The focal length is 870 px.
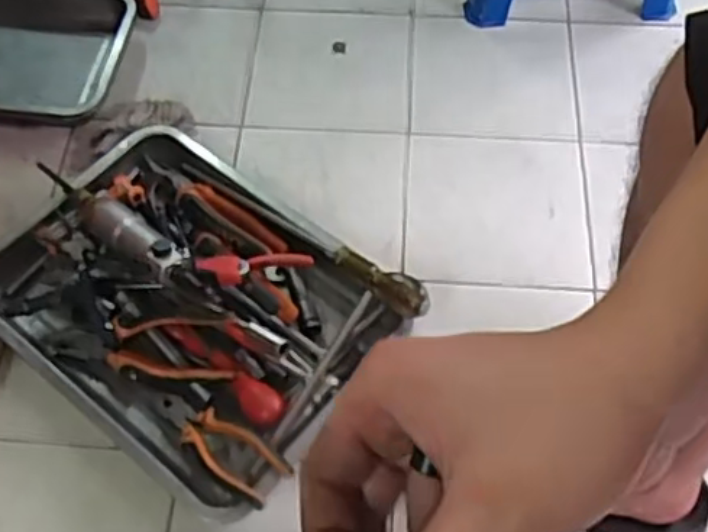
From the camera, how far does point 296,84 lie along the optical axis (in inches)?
43.03

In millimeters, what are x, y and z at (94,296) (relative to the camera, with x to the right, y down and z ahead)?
(-268, 31, 899)

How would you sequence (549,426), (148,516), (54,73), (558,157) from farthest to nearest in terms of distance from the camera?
1. (54,73)
2. (558,157)
3. (148,516)
4. (549,426)

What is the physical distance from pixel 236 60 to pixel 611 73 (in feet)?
1.548

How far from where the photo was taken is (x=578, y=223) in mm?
971

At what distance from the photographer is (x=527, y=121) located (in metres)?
1.143

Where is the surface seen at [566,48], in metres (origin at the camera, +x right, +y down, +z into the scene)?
(0.281, -0.287, 1.148)

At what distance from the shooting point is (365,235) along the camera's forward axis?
3.211 feet

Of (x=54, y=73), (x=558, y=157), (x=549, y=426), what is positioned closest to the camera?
(x=549, y=426)

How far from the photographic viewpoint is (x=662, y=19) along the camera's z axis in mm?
1150

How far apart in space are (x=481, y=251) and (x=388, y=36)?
0.348m

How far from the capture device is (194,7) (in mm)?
1155

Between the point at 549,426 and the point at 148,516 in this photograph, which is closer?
the point at 549,426

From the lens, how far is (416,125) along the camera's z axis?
109.6 centimetres

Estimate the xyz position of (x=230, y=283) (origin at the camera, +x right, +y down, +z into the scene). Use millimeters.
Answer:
(-119, 17, 841)

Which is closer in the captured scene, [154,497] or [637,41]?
[154,497]

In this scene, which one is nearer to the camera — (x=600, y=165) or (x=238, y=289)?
(x=238, y=289)

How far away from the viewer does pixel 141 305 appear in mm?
884

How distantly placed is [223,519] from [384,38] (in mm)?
650

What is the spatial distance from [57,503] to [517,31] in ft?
2.595

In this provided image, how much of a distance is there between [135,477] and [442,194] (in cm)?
44.0

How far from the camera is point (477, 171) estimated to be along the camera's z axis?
1003mm

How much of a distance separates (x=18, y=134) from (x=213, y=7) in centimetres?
31.5
